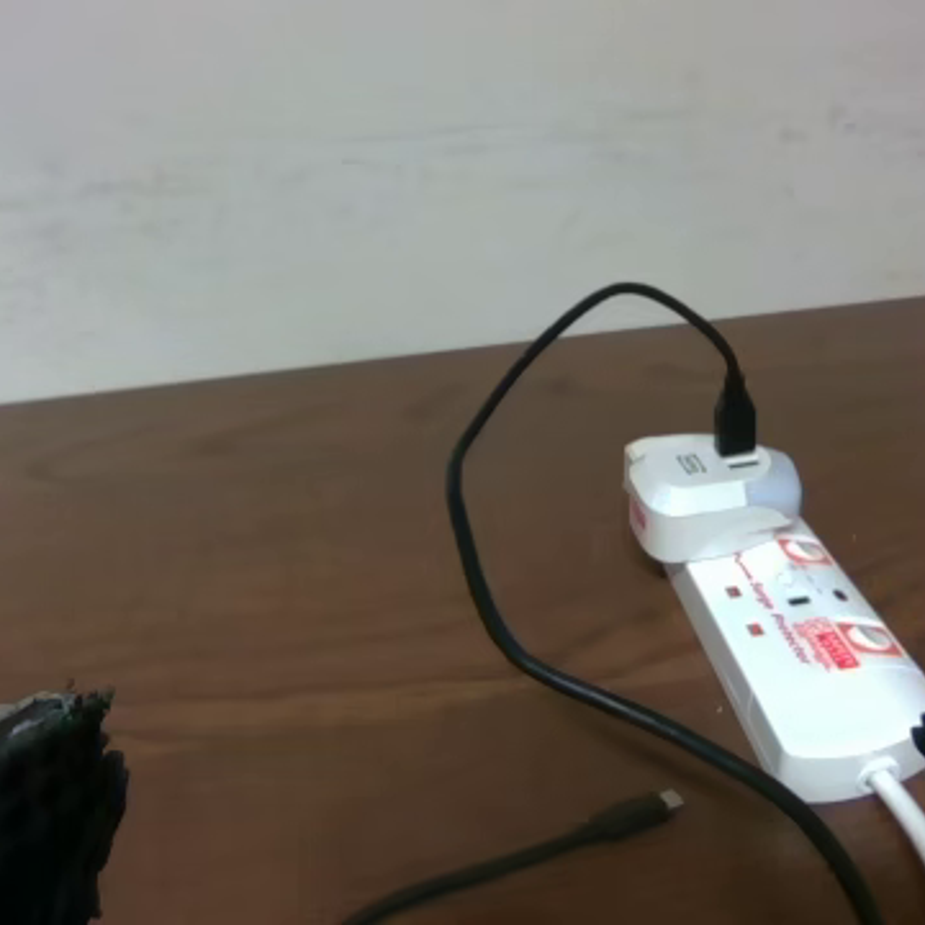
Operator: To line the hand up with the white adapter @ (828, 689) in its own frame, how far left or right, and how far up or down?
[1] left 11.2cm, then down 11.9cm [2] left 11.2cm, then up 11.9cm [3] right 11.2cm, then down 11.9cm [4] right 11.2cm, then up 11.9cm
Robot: 3
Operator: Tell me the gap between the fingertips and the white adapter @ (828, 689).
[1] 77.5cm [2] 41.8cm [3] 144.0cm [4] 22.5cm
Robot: 4
